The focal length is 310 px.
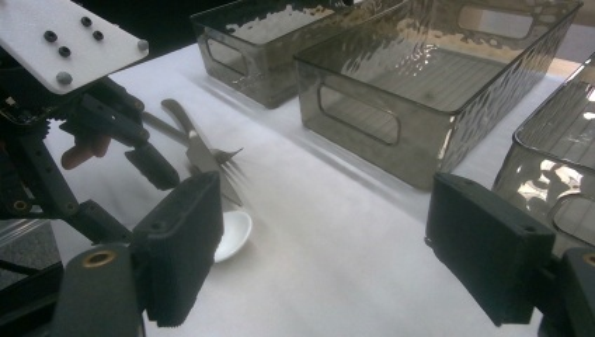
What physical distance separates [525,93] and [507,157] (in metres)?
0.20

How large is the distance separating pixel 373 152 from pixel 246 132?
0.457ft

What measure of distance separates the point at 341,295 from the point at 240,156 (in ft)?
0.54

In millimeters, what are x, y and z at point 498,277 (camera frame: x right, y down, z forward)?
(48, 25, 71)

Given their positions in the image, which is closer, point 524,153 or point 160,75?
point 524,153

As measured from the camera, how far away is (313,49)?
0.29 meters

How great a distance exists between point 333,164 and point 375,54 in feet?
0.54

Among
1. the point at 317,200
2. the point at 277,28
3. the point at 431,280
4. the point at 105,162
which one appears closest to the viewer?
the point at 431,280

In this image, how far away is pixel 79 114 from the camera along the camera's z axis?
0.19 metres

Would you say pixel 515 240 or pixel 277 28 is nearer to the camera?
pixel 515 240

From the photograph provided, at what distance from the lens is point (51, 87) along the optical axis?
0.446 ft

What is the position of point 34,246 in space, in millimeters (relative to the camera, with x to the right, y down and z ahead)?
(-910, 267, 1050)

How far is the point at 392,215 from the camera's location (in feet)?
0.76

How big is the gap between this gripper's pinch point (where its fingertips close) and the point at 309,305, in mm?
108

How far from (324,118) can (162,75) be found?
0.949 feet

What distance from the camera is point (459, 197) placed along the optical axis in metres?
0.08

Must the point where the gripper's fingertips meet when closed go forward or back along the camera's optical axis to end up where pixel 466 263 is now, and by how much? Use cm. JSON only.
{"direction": "back", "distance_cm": 3.1}

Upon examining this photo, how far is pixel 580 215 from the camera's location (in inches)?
8.35

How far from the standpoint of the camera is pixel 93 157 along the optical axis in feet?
1.05

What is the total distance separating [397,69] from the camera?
1.275 feet

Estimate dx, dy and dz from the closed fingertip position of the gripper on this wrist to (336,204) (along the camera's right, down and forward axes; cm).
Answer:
(2.3, 2.0, 13.2)

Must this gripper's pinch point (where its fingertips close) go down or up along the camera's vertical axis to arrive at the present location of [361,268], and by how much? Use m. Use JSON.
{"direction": "down", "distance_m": 0.058}

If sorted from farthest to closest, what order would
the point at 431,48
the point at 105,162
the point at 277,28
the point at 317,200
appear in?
the point at 277,28 → the point at 431,48 → the point at 105,162 → the point at 317,200

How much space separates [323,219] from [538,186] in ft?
0.44

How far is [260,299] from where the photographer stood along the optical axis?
194 millimetres

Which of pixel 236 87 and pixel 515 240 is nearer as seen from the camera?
pixel 515 240

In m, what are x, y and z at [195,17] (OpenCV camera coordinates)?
(-0.128, -0.194, 0.386)
